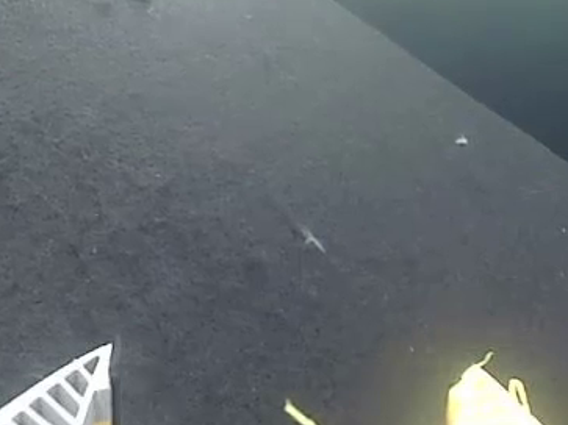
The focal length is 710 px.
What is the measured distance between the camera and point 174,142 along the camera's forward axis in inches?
12.32

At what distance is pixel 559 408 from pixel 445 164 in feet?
0.44

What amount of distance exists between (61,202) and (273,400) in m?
0.11

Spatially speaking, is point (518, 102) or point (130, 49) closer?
point (130, 49)

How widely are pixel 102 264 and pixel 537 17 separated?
1.768ft

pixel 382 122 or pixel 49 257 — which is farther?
pixel 382 122

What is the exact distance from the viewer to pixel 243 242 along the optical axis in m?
0.29

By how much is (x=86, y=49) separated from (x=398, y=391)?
209 mm

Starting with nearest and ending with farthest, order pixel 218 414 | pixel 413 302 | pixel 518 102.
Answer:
pixel 218 414
pixel 413 302
pixel 518 102

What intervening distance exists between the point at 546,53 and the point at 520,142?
29.7 cm

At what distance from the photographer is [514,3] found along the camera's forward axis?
2.196 feet

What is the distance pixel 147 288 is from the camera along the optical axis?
25.4 centimetres

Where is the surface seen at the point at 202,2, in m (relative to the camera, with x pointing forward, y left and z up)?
(0.401, 0.046, 0.118)

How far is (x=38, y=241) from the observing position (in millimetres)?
249

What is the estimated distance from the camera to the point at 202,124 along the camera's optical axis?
12.95 inches

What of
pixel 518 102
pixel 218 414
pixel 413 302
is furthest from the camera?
pixel 518 102

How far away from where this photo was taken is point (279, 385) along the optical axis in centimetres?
24.9

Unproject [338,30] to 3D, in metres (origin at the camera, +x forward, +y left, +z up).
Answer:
(0.435, -0.032, 0.109)

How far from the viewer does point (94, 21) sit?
1.156 ft

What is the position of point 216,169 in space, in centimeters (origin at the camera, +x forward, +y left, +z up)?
(31.1, 2.9, 1.9)

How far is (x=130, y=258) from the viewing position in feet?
0.85

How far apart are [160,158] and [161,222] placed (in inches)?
1.46

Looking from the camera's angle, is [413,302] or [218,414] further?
[413,302]
